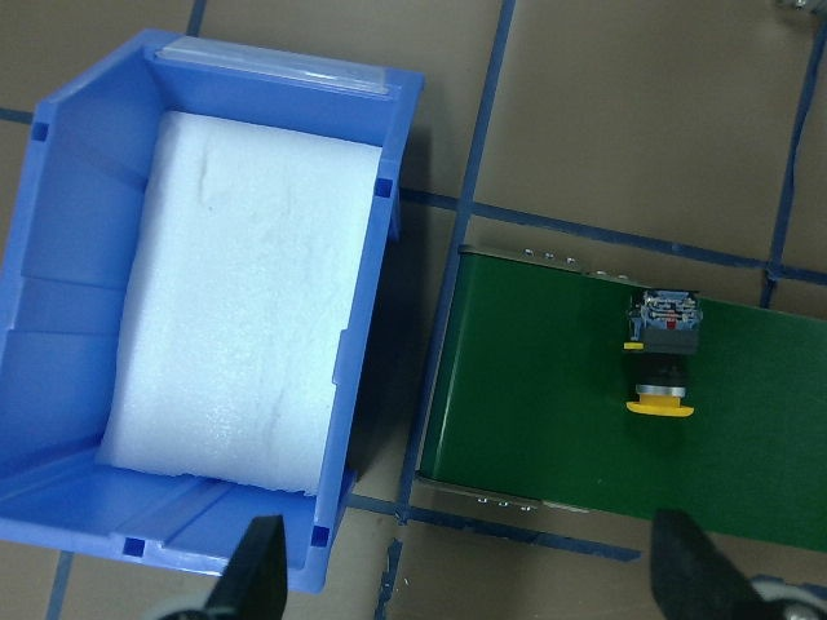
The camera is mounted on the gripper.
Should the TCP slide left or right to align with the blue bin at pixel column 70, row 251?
left
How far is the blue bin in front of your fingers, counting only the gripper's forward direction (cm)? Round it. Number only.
21
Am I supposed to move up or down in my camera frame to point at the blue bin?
up
